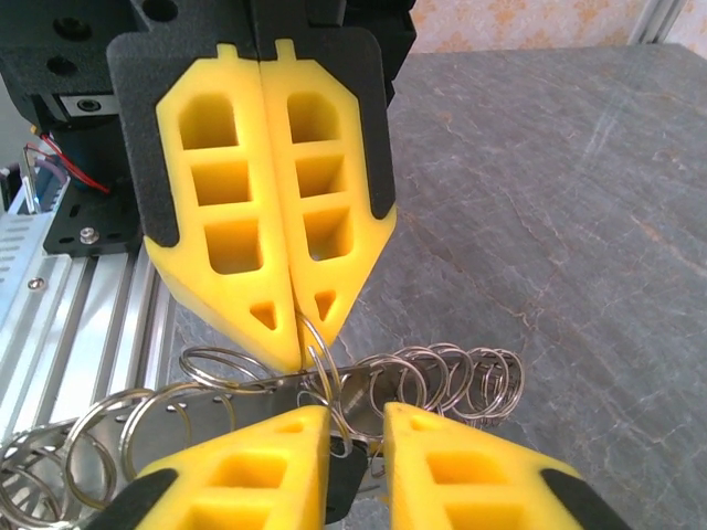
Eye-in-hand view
dist the point at (x=387, y=62) to the point at (x=253, y=200) in cm?
Answer:
The straight-line distance between the point at (x=387, y=62) and the point at (x=253, y=200) is 7.3 cm.
Okay, the point at (x=517, y=83) versus the point at (x=387, y=62): which one's closer to the camera?
Answer:
From the camera's viewpoint, the closer of the point at (x=517, y=83) and the point at (x=387, y=62) is the point at (x=387, y=62).
What is the true 3D distance from the point at (x=411, y=260) to the point at (x=156, y=245) in cm?
Answer:
A string stretched from the point at (x=411, y=260) to the point at (x=156, y=245) would measure 27.5 cm.
Which is farther from the spot the photo was taken from, the point at (x=492, y=271) or the point at (x=450, y=491)?
Answer:
Between the point at (x=492, y=271) and the point at (x=450, y=491), the greater distance from the camera belongs to the point at (x=492, y=271).
